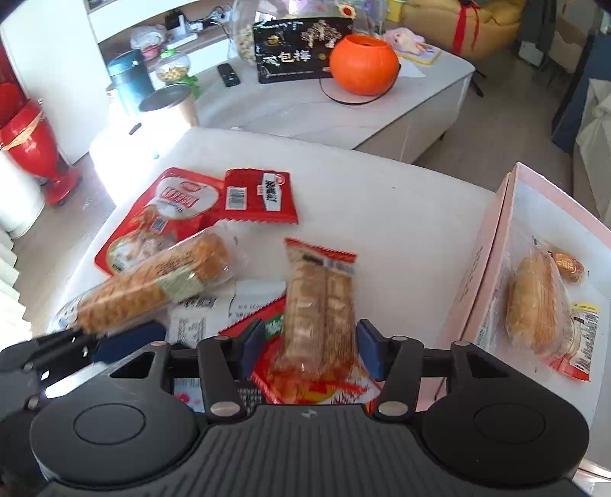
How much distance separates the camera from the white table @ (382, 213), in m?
0.237 m
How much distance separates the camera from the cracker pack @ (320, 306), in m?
0.159 m
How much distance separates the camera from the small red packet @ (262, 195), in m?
0.234 m
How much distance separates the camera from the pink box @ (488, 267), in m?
0.155 m
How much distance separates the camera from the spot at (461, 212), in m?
0.236 m
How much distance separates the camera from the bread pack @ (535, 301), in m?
0.149 m
